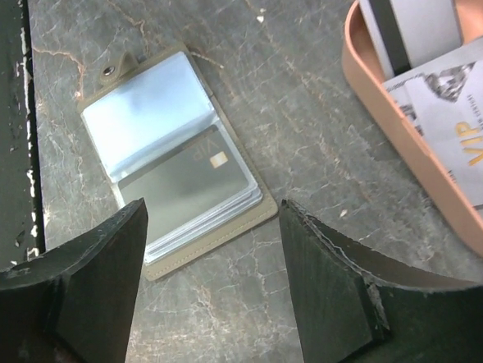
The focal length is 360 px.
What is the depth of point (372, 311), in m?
0.061
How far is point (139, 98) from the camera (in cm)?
27.4
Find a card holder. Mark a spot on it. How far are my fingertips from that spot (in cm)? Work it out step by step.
Where the fingertips would meet: at (212, 207), depth ≈ 15.0 cm
Card holder: at (175, 162), depth ≈ 25.5 cm
Ahead = object depth - fingertip depth = 25.5 - 15.0 = 10.5 cm
Right of the fingertips ≈ -2.7 cm
Down from the fingertips ≈ -2.0 cm
Total distance = √(ahead² + right² + down²) = √(10.5² + (-2.7)² + (-2.0)²) = 11.0 cm
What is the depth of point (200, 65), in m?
0.284
